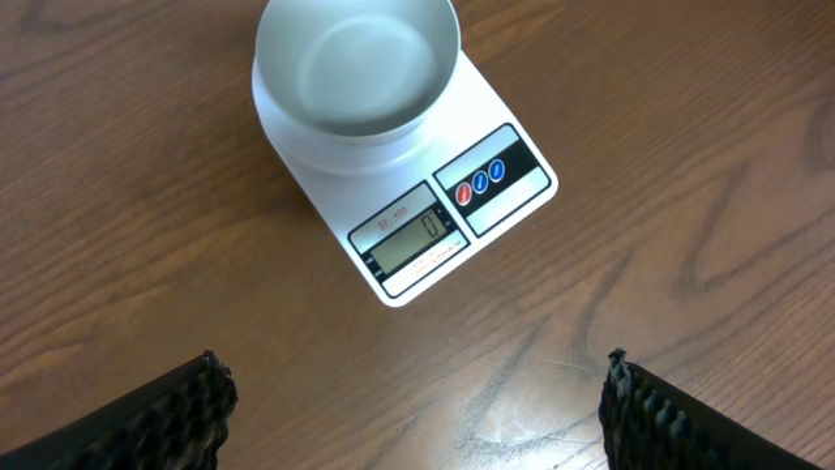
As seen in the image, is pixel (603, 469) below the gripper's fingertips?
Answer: yes
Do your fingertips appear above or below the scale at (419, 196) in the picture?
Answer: below
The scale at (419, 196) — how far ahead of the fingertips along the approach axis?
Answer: 0.207 m
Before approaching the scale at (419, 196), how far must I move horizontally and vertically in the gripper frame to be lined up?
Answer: left 0.001 m, down 0.034 m
